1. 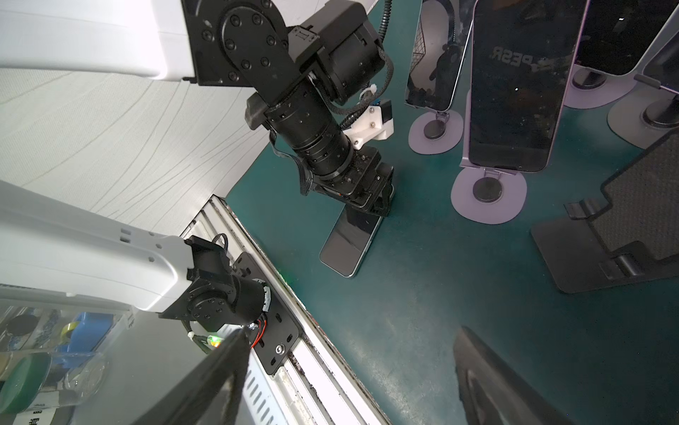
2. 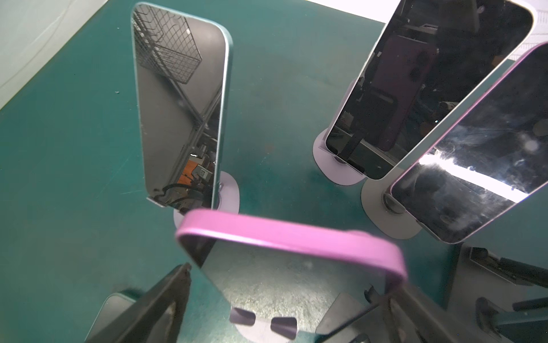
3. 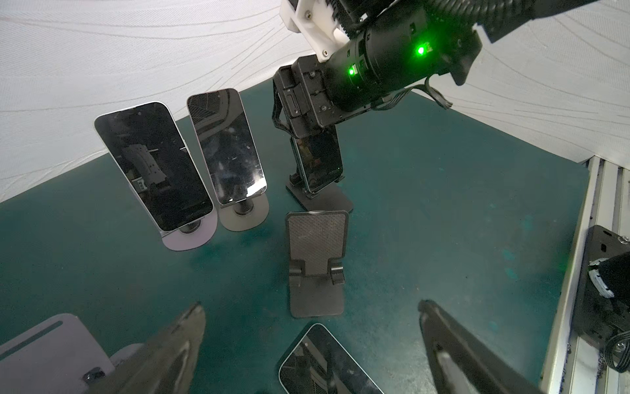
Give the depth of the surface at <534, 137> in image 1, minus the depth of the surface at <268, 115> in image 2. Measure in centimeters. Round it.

-7

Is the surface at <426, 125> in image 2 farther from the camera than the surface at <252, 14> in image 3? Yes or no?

no

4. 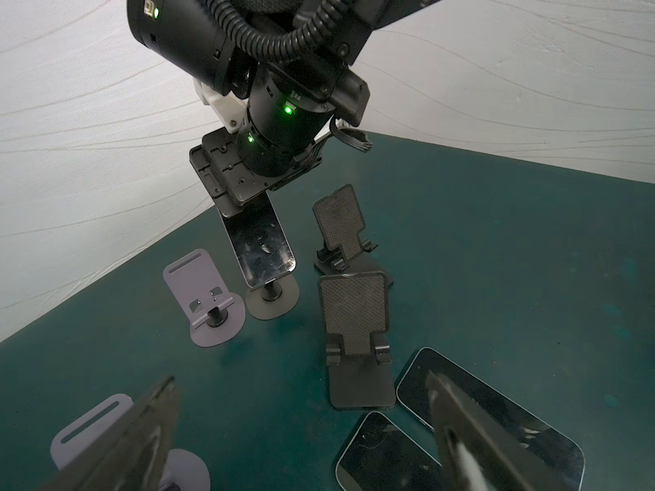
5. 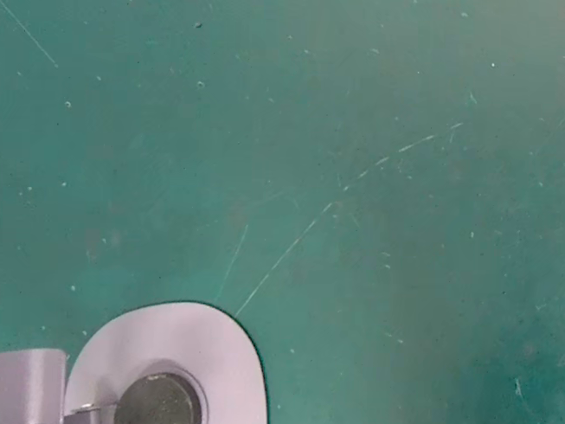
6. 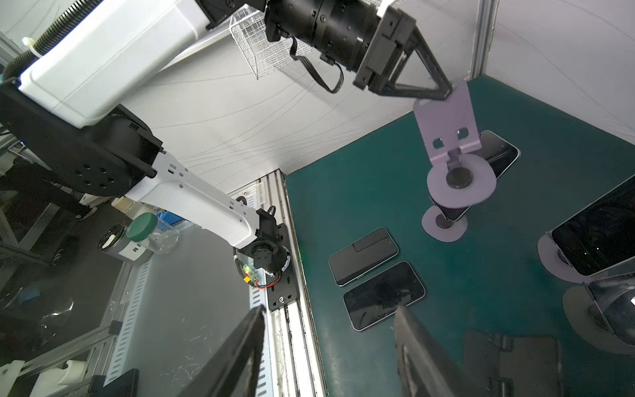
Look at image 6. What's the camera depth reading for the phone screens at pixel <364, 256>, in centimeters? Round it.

49

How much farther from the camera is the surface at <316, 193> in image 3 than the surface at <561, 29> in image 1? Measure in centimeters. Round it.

17

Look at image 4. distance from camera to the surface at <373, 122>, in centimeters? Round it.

83

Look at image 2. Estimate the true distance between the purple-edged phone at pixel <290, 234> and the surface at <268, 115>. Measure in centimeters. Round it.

25

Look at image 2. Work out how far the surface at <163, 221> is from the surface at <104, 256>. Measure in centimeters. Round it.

7

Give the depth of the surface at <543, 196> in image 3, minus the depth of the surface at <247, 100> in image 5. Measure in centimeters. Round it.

14

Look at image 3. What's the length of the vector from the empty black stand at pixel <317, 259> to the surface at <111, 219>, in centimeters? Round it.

35

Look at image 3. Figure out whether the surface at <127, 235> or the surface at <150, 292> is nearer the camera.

surface at <150, 292>

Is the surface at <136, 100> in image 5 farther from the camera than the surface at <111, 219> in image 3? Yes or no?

no

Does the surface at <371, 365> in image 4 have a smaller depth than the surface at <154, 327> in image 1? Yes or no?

yes

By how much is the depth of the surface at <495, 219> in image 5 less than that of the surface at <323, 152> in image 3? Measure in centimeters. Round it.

11

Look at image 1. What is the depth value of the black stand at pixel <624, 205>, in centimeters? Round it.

19

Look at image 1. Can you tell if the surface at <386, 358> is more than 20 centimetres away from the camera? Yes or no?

yes

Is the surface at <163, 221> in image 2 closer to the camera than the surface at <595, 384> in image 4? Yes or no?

yes

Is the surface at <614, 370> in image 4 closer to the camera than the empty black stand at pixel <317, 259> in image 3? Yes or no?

no

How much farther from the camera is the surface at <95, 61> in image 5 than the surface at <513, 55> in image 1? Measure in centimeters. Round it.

11

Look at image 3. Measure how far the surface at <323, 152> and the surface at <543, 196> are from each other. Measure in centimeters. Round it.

42

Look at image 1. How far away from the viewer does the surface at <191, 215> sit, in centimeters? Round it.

58

